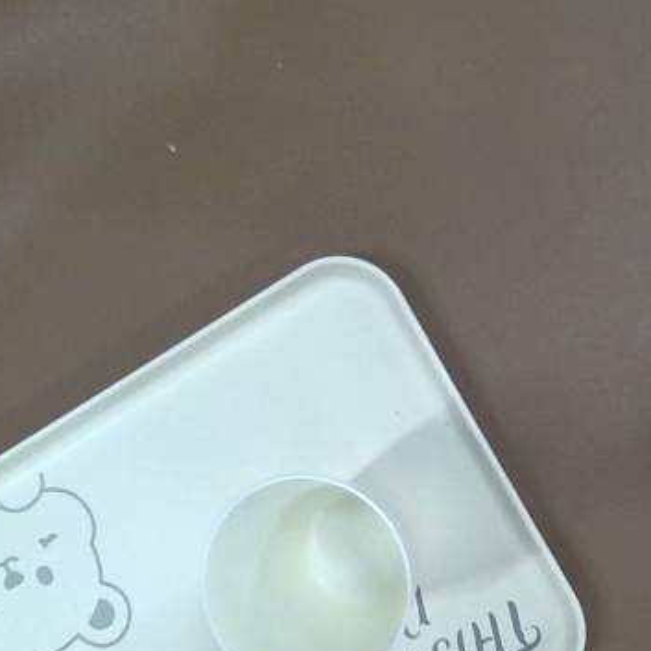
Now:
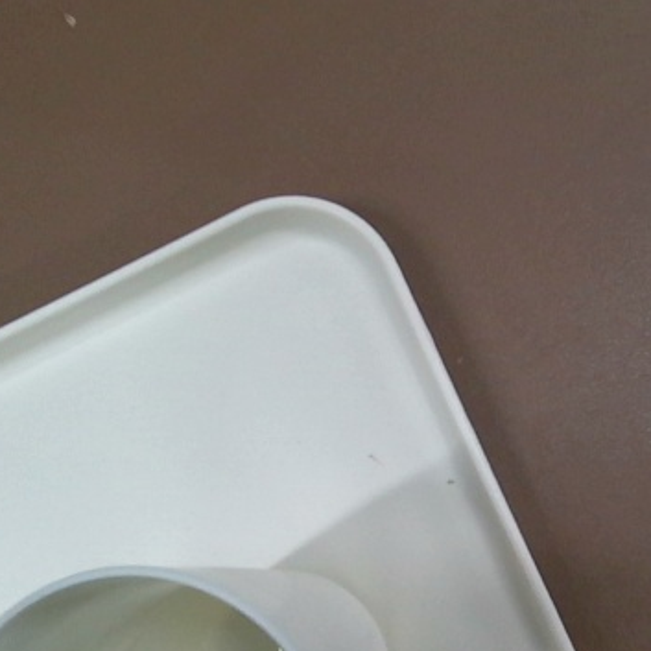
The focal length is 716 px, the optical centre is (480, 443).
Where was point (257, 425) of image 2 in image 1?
[324, 400]
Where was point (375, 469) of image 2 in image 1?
[400, 421]
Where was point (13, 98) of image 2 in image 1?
[142, 204]
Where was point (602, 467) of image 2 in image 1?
[540, 406]
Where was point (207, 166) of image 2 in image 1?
[272, 238]
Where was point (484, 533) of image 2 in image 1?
[471, 454]
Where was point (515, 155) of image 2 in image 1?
[468, 213]
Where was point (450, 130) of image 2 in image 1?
[426, 200]
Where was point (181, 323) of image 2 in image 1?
[269, 341]
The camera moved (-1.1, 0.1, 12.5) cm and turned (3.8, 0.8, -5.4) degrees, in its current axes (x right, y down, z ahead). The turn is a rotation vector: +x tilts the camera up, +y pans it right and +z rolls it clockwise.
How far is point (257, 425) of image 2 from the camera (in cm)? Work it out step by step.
Same point in image 1: (324, 400)
Lens distortion: small
With the camera's turn undone = (324, 400) rotated by (-3.8, -0.8, 5.4) degrees = (316, 432)
Parallax in x = 316 − 257 = 59 px
Pixels from centre = 316 − 480 = -164 px
Depth = (focal length × move right − pixels from centre × move ahead) / parallax = (716 × (-1.1) − (-164) × 12.5) / 59 = (-787.6 − (-2050)) / 59 = 1262.4 / 59 = 21.4 cm
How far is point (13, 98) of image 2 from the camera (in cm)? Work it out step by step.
Same point in image 1: (142, 204)
Lens distortion: small
With the camera's turn undone = (142, 204) rotated by (-3.8, -0.8, 5.4) degrees = (158, 224)
Parallax in x = 158 − 13 = 145 px
Pixels from centre = 158 − 480 = -322 px
Depth = (focal length × move right − pixels from centre × move ahead) / parallax = (716 × (-1.1) − (-322) × 12.5) / 145 = (-787.6 − (-4025)) / 145 = 3237.4 / 145 = 22.3 cm
